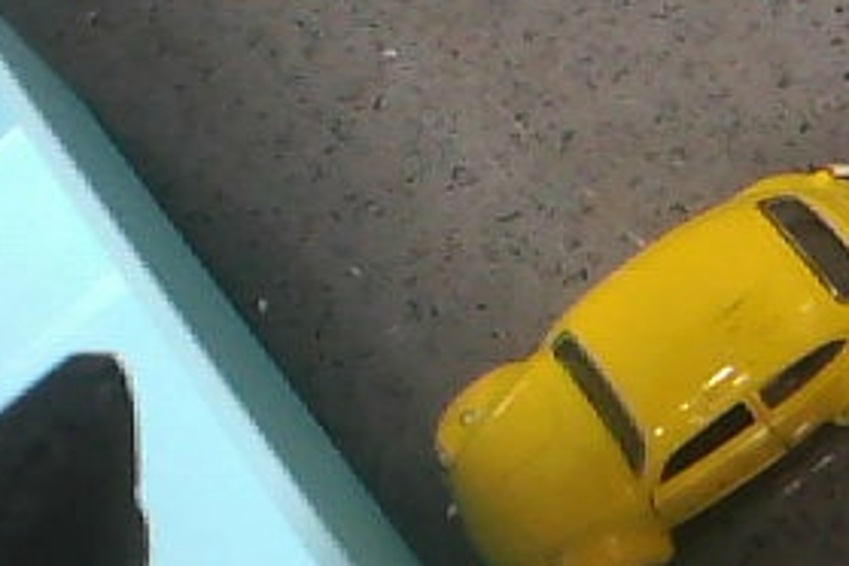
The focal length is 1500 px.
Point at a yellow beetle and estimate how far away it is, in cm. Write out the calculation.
Position in the image: (789, 308)
Edge pixels: (618, 268), (763, 467)
Size in the image = sqrt((763 - 618)**2 + (467 - 268)**2) = 246 px
Real size ~ 4.5 cm
Distance = focal length * real size / size in the image = 1500 * 4.5 / 246 = 27.4 cm
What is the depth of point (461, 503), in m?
0.288
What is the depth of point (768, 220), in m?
0.280
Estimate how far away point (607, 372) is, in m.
0.271
